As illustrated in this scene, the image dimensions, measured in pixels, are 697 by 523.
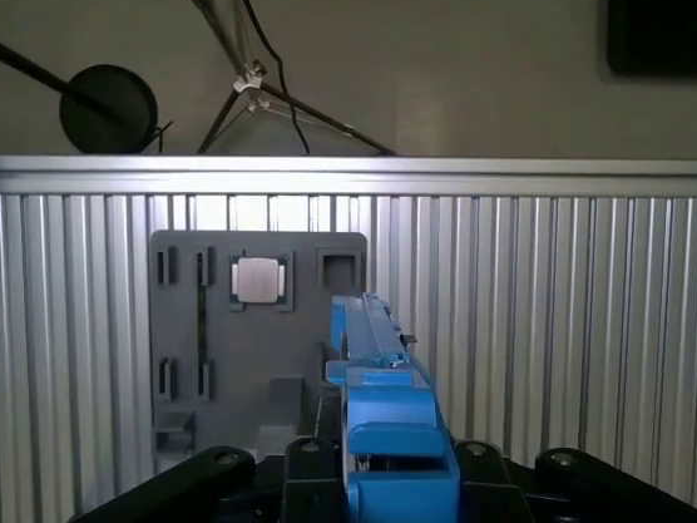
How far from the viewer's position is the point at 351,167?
485mm

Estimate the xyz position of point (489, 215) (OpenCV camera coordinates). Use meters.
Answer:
(0.141, -0.046, 0.502)

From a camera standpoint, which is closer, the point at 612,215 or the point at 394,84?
the point at 612,215

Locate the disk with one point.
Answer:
(372, 341)

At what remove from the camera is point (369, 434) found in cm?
11.0

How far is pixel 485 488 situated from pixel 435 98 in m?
1.274

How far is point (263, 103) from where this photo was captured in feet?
3.596

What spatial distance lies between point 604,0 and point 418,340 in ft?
4.106

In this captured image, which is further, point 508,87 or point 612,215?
point 508,87

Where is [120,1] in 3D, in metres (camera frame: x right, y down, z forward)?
(-0.571, -0.652, 1.210)

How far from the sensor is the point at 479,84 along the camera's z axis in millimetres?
1280

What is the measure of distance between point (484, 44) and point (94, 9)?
0.991m

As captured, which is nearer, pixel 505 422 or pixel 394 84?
pixel 505 422

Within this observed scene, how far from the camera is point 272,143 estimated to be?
3.889 ft

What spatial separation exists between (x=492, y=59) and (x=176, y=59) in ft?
2.637

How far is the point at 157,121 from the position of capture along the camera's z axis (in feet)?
4.010

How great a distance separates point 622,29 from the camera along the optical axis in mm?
1256

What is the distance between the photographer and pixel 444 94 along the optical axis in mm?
1273
